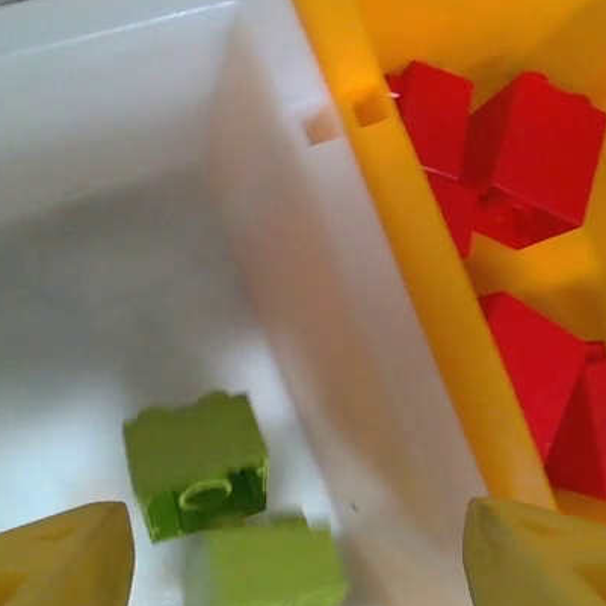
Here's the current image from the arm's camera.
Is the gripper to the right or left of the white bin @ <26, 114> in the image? right
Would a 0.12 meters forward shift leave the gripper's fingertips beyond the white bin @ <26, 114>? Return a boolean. true
